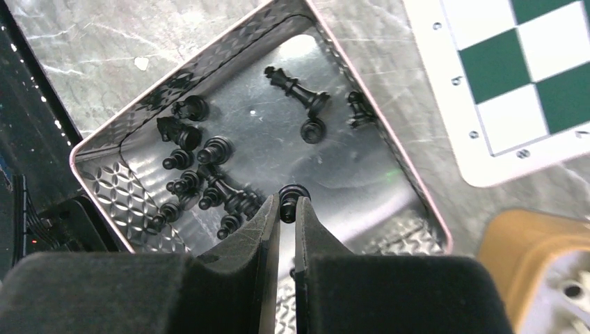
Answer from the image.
The real-world distance between pixel [522, 191] and pixel [389, 153] is approximately ten centimetres.
Pixel [275, 133] lies at a distance from pixel [412, 131] of about nine centimetres.
The distance from the camera to pixel [275, 133] is twenty-one centimetres.
The distance between the lens and pixel [97, 144] is nineteen centimetres.
Looking through the camera, pixel [389, 153] is about twenty-one centimetres away.
Along the camera's viewing axis, pixel [557, 229] is eighteen centimetres out.
